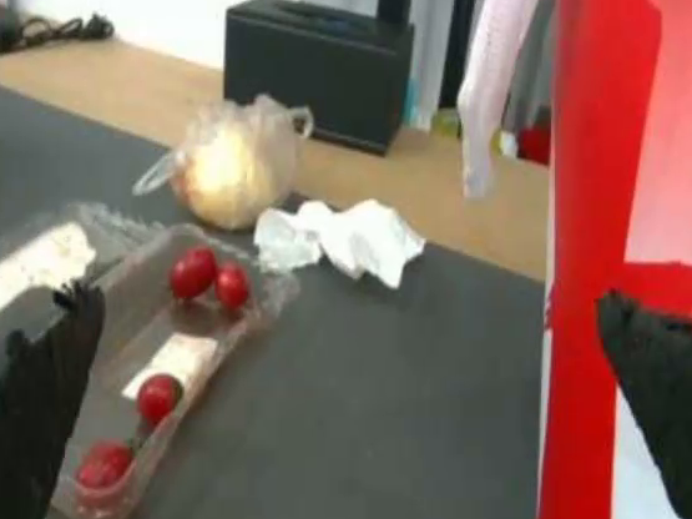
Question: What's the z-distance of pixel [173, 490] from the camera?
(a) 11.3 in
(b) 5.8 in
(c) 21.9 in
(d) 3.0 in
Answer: (a) 11.3 in

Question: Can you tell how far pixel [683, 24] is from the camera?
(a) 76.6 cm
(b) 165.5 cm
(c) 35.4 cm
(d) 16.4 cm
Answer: (d) 16.4 cm

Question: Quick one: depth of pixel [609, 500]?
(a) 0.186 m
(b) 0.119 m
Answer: (a) 0.186 m

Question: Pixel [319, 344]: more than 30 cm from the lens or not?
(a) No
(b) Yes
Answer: (b) Yes

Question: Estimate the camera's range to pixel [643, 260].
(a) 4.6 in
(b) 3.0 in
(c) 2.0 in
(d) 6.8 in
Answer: (d) 6.8 in

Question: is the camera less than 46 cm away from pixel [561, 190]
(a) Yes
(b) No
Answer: (a) Yes

